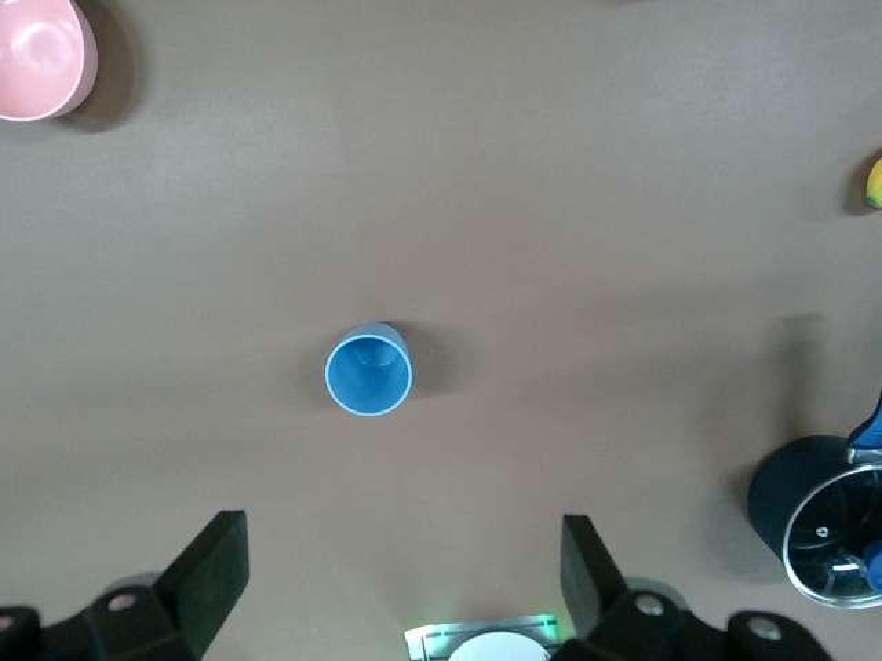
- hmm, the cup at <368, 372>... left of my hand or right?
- Easy: left.
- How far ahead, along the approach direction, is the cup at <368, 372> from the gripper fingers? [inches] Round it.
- The cup at <368, 372>: 16in.
